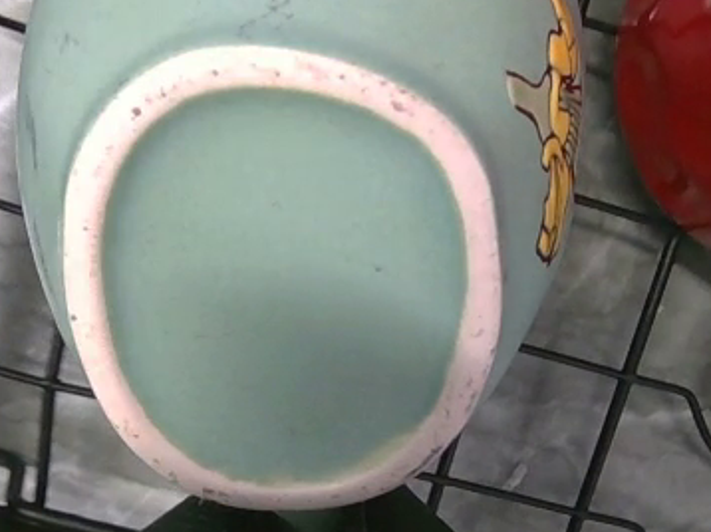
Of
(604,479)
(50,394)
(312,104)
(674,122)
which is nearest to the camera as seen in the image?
(312,104)

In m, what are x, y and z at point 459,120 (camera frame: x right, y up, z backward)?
(0.009, 0.013, -0.073)

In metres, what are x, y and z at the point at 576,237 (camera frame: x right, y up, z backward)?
(0.056, 0.007, -0.201)

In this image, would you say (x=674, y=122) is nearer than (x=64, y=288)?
No

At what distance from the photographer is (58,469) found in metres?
0.194

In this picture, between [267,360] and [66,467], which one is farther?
[66,467]

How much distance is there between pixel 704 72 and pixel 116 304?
11.5 centimetres

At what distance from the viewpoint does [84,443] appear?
0.636ft

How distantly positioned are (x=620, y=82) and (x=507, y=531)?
0.119 meters

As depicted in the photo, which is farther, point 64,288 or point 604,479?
point 604,479

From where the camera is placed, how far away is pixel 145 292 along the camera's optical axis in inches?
2.79

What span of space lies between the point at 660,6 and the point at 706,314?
0.088m

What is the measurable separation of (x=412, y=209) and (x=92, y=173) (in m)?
0.028

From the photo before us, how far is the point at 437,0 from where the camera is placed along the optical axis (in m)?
0.076

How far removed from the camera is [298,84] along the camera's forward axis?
0.066m

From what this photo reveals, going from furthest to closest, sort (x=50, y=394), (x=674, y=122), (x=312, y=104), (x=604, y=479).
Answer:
(x=604, y=479) > (x=50, y=394) > (x=674, y=122) > (x=312, y=104)

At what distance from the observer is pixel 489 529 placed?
208 millimetres

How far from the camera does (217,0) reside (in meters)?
0.071

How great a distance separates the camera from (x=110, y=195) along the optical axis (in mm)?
68

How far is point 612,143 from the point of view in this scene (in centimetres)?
19.8

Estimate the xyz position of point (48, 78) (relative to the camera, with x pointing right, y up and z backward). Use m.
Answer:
(-0.031, 0.019, -0.079)
